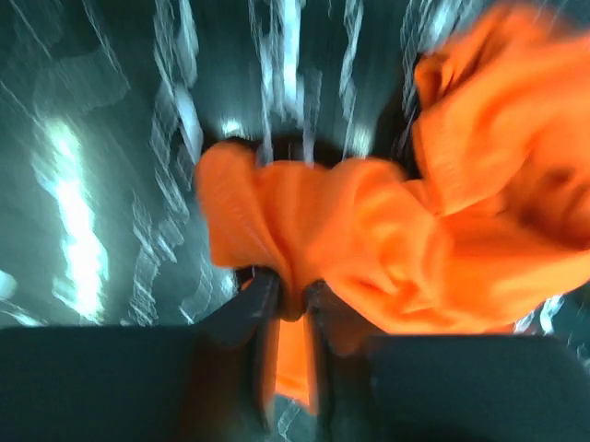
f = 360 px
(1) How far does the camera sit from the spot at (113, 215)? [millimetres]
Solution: 193 mm.
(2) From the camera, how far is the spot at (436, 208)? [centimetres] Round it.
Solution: 21 cm.
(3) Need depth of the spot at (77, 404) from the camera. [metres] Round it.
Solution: 0.03 m.
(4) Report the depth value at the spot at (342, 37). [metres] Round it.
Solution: 0.20 m.
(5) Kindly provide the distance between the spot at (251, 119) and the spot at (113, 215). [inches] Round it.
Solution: 4 in.
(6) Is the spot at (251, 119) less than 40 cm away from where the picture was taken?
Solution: Yep.
